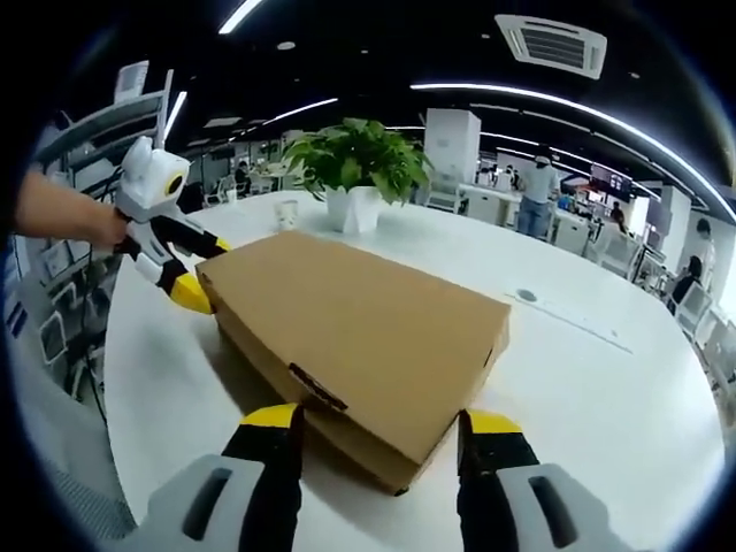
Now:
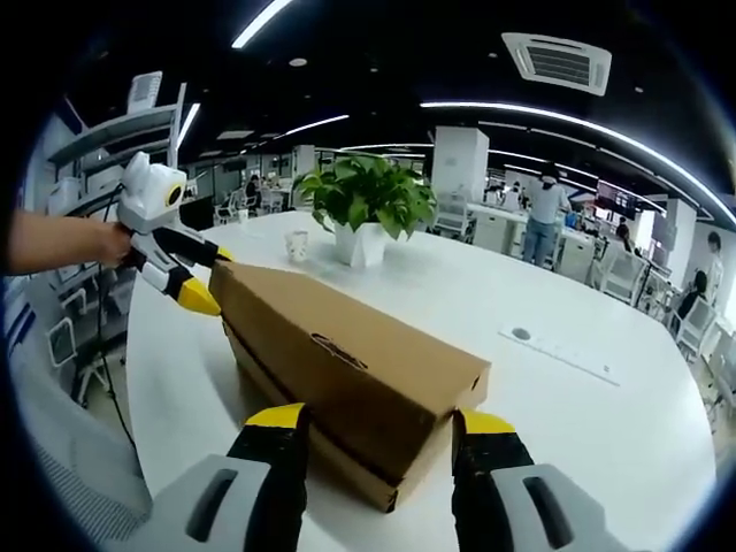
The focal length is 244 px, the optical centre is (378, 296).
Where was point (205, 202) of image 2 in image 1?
[194, 190]
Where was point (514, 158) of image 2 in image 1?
[507, 140]
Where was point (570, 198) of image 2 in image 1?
[563, 181]
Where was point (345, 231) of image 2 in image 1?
[337, 197]
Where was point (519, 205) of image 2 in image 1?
[511, 186]
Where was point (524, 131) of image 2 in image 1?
[517, 113]
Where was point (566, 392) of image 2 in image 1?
[580, 353]
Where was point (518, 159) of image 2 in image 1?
[510, 141]
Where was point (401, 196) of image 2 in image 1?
[396, 160]
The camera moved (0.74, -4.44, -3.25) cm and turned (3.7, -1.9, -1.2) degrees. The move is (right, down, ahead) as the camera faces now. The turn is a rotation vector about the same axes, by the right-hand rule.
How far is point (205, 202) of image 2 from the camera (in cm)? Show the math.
Same point in image 1: (194, 190)
Lens distortion: too large to triangulate
Depth ≈ 194.1 cm
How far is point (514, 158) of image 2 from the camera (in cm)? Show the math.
Same point in image 1: (507, 140)
Lens distortion: too large to triangulate
Depth ≈ 489.5 cm
